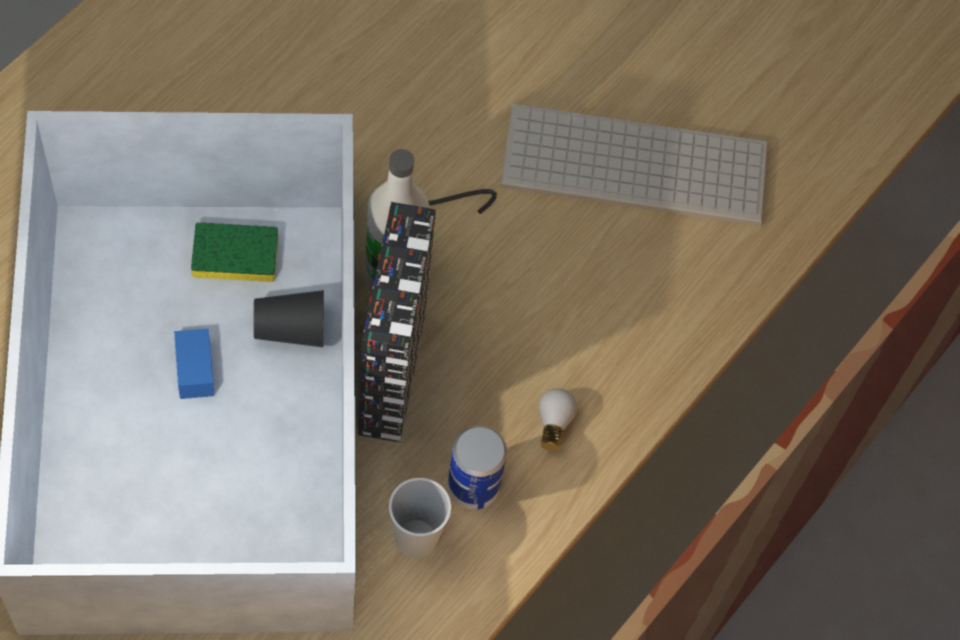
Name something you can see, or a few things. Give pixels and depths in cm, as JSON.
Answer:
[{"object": "cup", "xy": [290, 318], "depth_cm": 253.0}]

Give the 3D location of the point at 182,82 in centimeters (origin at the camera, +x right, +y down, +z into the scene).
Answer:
(-41.0, -32.7, 275.3)

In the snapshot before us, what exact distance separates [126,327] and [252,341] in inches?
6.43

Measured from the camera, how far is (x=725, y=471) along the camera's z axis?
133.74 inches

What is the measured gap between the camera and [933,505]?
3397 millimetres

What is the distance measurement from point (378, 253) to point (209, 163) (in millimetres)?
252

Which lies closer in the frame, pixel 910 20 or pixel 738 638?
pixel 910 20

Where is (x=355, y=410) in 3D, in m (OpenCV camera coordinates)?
(-0.159, 0.116, 2.556)

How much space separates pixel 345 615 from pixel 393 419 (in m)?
0.257

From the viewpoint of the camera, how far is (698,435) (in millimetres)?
3423

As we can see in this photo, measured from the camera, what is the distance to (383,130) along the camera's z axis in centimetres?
274.2

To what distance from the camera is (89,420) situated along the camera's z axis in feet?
8.270

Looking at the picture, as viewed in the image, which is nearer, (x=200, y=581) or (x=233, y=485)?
(x=200, y=581)

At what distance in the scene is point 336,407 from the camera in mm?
2552

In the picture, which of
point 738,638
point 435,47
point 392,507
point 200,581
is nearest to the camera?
point 200,581

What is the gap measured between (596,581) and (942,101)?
99.0 centimetres

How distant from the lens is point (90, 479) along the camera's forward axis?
2.486 meters

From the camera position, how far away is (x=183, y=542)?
2.458m
